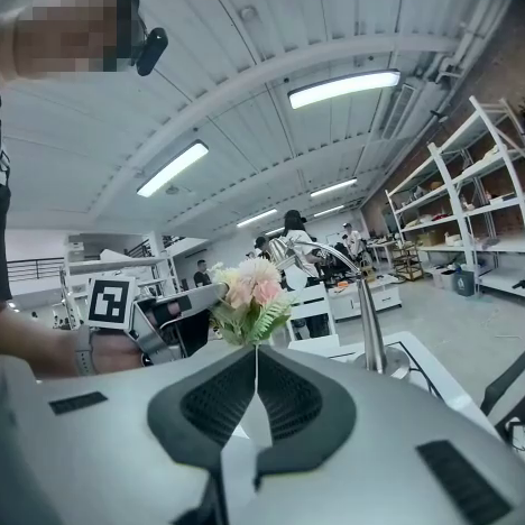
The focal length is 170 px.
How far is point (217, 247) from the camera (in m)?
5.117
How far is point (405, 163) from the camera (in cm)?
262.9
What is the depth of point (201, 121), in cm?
155.1
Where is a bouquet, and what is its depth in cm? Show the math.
Pixel: (256, 304)
Edges: (221, 302), (290, 300)
Span in pixels = √((290 - 221)² + (302 - 300)²) = 69 px
Physical span ≈ 9.4 cm
Distance = focal length · physical span / span in pixels = 170 · 9.4 / 69 = 23.2 cm
